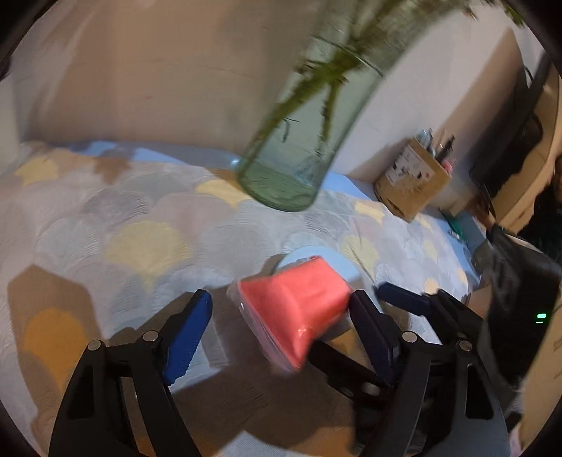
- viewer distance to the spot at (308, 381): 126mm
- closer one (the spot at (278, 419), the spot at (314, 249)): the spot at (278, 419)
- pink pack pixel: (295, 308)
